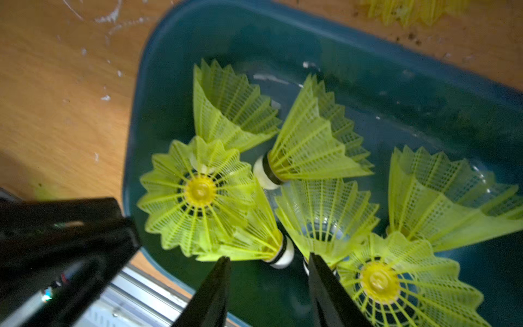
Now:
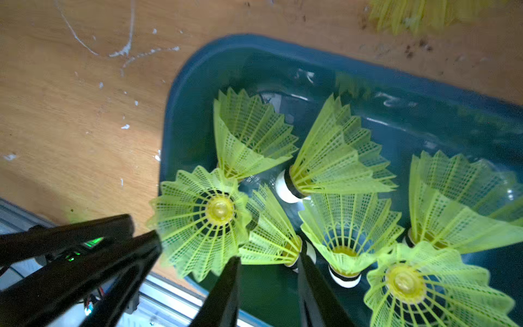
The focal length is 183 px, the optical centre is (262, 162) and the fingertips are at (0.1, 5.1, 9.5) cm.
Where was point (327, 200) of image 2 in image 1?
[307, 190]
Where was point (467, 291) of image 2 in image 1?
[438, 288]
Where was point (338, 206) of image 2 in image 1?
[318, 198]
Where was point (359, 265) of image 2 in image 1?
[333, 259]
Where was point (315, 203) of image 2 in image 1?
[294, 192]
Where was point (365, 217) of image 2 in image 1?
[344, 211]
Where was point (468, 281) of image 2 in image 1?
[439, 277]
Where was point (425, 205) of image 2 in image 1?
[402, 196]
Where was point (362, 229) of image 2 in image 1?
[341, 223]
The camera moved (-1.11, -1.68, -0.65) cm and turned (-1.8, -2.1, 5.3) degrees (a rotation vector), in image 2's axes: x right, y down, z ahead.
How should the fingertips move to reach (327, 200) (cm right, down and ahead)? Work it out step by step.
Same point in image 1: (307, 190)
Lens distortion: small
With the camera's turn undone = (307, 190) rotated by (1.8, 2.1, -5.3) degrees = (316, 180)
Parallax in y = 180 − 200 = -20 px
Pixels from centre = 180 − 162 = 18 px
Depth = (focal length × move down − pixels from centre × move ahead) ÷ parallax = (183 × (-1.68) − 18 × (-0.65)) ÷ (-20) = (-307.44 − (-11.7)) ÷ (-20) = -295.74 ÷ (-20) = 14.8 cm
Right of the camera ≈ 5.2 cm
Down from the camera ≈ 2.8 cm
Offset = (right, down, depth) − fingertips = (5.2, 2.8, 14.8) − (0.1, 5.1, 9.5) = (5.1, -2.3, 5.3) cm
Is that point where the fingertips would close? no
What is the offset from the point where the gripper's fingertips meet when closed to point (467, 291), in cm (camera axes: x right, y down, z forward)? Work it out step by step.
Same point in image 1: (438, 288)
Lens distortion: small
With the camera's turn undone = (438, 288) rotated by (1.8, 2.1, -5.3) degrees = (459, 267)
Parallax in y = 267 − 291 = -24 px
Pixels from centre = 267 − 162 = 105 px
Depth = (focal length × move down − pixels from centre × move ahead) ÷ parallax = (183 × (-1.68) − 105 × (-0.65)) ÷ (-24) = (-307.44 − (-68.25)) ÷ (-24) = -239.19 ÷ (-24) = 10.0 cm
Right of the camera ≈ 11.2 cm
Down from the camera ≈ 6.6 cm
Offset = (right, down, depth) − fingertips = (11.2, 6.6, 10.0) − (0.1, 5.1, 9.5) = (11.1, 1.5, 0.5) cm
Is that point where the fingertips would close? no
